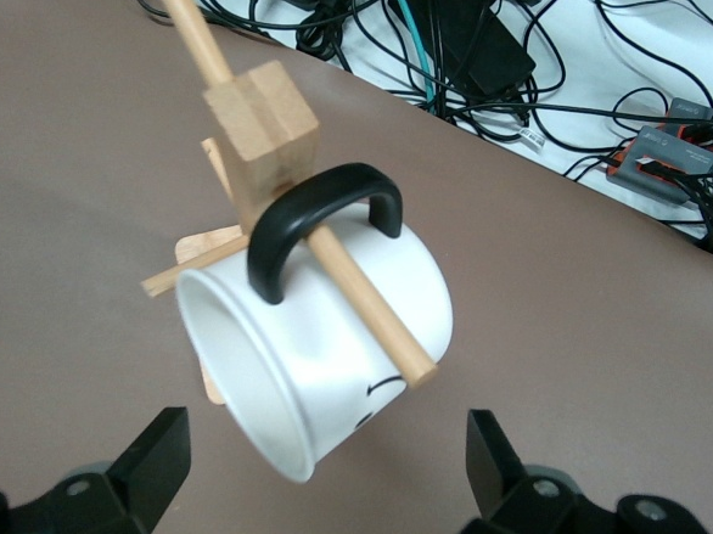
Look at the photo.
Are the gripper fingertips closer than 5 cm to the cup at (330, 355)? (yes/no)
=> Yes
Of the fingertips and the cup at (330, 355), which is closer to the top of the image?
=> The cup at (330, 355)
